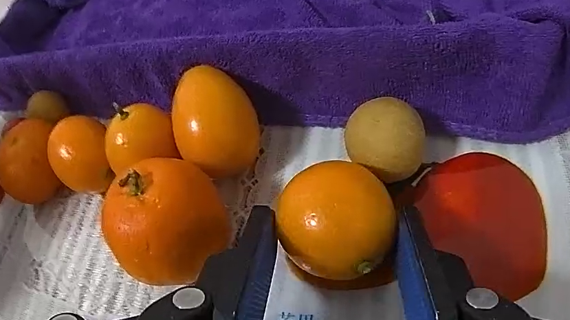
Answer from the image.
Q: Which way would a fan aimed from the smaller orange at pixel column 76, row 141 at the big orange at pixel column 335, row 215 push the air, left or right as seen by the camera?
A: right
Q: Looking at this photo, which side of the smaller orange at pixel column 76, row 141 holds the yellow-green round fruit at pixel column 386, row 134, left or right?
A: right
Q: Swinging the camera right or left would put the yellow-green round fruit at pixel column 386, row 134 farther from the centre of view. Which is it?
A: left
